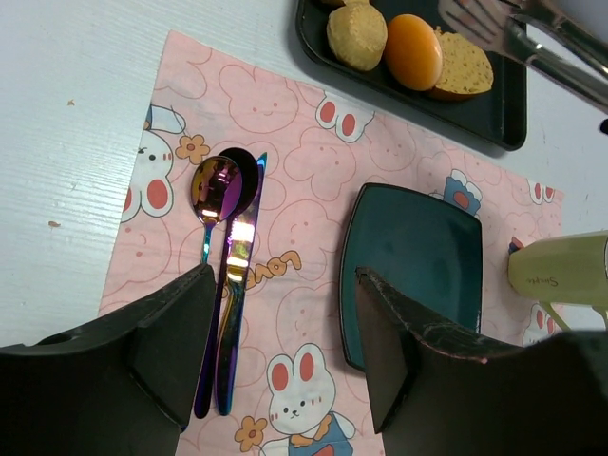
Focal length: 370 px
### Estimate depth: the bread near (357, 35). I need it in cm.
35.4 cm, roughly.

### Please give distance of the bread near (357, 35) from the plate near (418, 266). I need it in cm.
They're about 23.3 cm apart.

### What's the distance to the spot at pixel (547, 284) from the camera position? I need it in cm.
About 41.5 cm.

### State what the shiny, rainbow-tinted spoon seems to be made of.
Polished metal

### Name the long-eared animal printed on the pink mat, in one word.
Rabbit

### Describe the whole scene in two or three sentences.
A pink mat with a cartoon print lies on a light-coloured table, with shiny multicoloured cutlery on its left side and an empty dark green dish on its right. At the top, a black tray holds several food-like items, including an orange one, and part of a pale green object shows at the right edge. Two dark gripper fingers reach in from the bottom of the view.

### Depth reading at the plate near (418, 266)? I need it in cm.
About 37.8 cm.

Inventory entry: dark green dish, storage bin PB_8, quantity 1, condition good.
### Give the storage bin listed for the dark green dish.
PB_8

